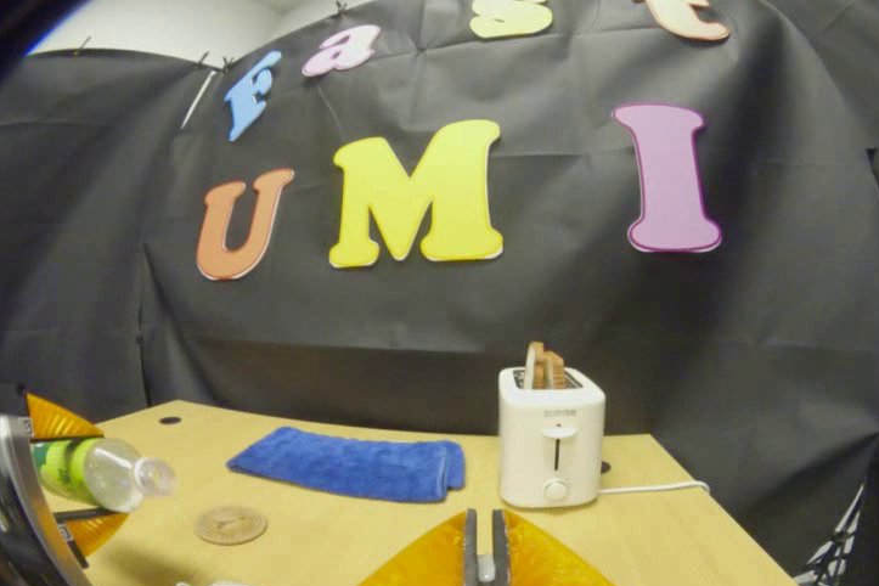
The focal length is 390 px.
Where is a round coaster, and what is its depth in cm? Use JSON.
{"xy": [234, 523], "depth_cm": 33.9}
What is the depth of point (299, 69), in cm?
74.9
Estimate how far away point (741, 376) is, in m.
0.536
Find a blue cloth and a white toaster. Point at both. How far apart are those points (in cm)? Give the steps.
Blue cloth: pixel (368, 468), depth ≈ 51.4 cm
White toaster: pixel (552, 417), depth ≈ 40.9 cm
Gap across the image ≈ 26.5 cm
Depth gap = 51.4 - 40.9 = 10.5 cm
Total distance = √(gap across the image² + depth gap²) = √(26.5² + 10.5²) = 28.5 cm
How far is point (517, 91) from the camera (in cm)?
62.2
